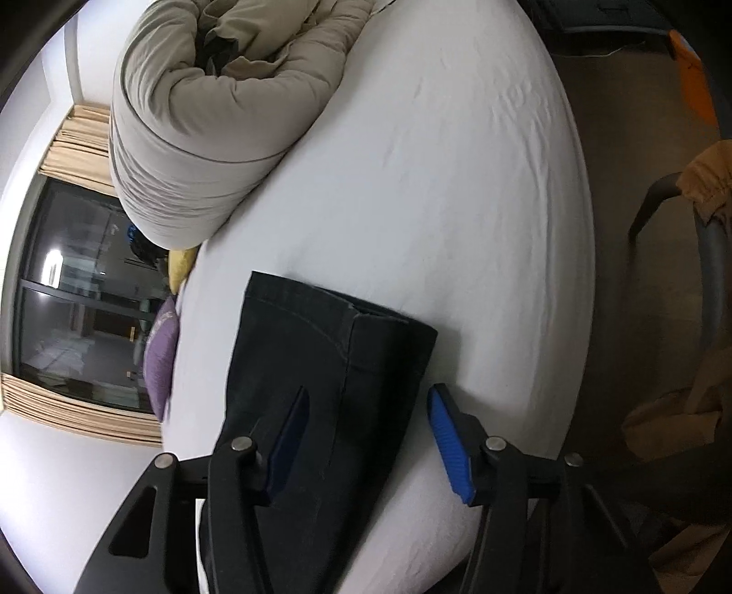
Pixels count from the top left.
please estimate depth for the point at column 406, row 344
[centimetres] I'd say 12cm.
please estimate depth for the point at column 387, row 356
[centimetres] I'd say 11cm.
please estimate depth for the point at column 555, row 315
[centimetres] I'd say 9cm.
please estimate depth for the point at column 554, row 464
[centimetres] I'd say 6cm.
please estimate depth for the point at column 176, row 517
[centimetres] I'd say 5cm.
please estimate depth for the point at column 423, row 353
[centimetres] I'd say 12cm.
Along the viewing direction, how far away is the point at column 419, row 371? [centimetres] It's about 12cm away.
